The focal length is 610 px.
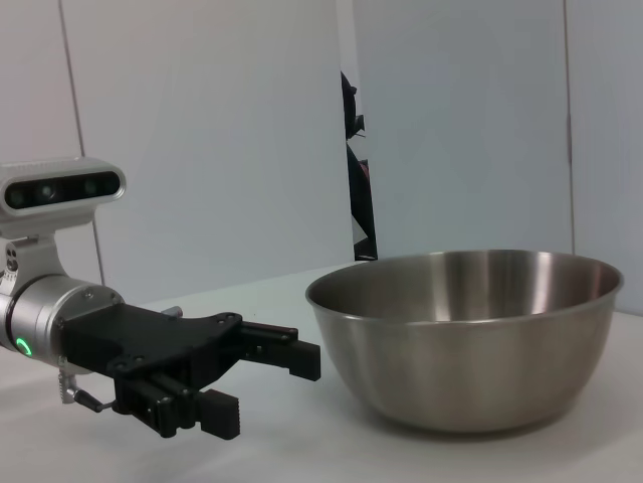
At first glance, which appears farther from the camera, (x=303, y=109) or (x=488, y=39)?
(x=303, y=109)

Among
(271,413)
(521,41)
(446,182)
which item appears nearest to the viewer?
(271,413)

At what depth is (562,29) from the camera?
2.010ft

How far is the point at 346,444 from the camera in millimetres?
400

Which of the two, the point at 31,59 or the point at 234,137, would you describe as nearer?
the point at 31,59

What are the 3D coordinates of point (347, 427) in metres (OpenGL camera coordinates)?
(0.013, -0.128, -0.423)

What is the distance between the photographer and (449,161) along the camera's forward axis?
79.4 cm

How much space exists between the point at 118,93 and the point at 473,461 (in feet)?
2.134

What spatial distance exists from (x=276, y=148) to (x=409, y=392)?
604 mm

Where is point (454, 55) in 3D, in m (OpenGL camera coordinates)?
(0.154, 0.228, -0.747)

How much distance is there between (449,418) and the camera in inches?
14.78

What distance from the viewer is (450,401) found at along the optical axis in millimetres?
369

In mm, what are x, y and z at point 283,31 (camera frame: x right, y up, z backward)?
(-66, 310, -900)

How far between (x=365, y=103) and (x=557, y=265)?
0.537 metres

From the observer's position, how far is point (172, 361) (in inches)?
11.99

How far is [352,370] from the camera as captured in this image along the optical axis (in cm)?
40.2

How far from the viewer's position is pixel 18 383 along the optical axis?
1.875 feet

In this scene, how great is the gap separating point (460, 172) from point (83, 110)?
19.17 inches

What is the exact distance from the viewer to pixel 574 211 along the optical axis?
0.644 m

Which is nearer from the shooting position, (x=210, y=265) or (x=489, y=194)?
(x=489, y=194)

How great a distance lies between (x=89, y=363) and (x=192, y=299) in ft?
1.748

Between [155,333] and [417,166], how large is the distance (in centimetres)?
58.9

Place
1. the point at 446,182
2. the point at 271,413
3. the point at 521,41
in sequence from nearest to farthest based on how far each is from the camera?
1. the point at 271,413
2. the point at 521,41
3. the point at 446,182
